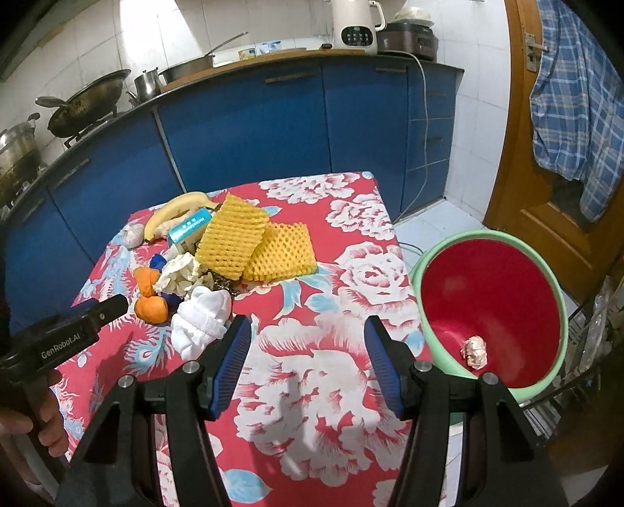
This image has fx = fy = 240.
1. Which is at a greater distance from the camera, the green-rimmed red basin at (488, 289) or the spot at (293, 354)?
The green-rimmed red basin at (488, 289)
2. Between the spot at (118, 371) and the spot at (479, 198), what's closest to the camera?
The spot at (118, 371)
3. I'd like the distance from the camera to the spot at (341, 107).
Approximately 0.646 m
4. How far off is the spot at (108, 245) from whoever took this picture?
Approximately 0.398 m
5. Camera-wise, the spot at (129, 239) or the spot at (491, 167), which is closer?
The spot at (129, 239)
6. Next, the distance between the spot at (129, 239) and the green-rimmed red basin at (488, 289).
Approximately 0.643 m
